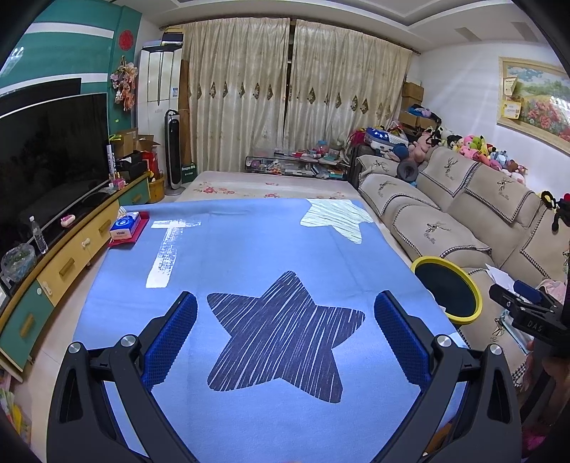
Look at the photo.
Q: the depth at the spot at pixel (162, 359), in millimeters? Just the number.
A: 66
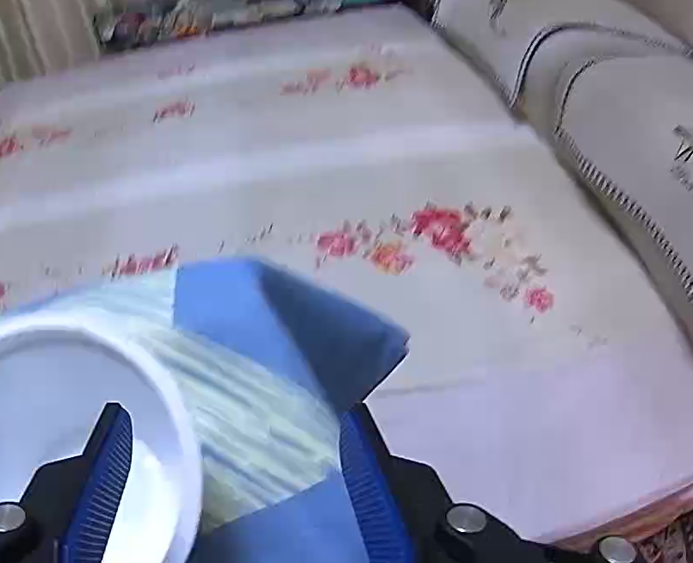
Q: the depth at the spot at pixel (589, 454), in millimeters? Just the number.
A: 689
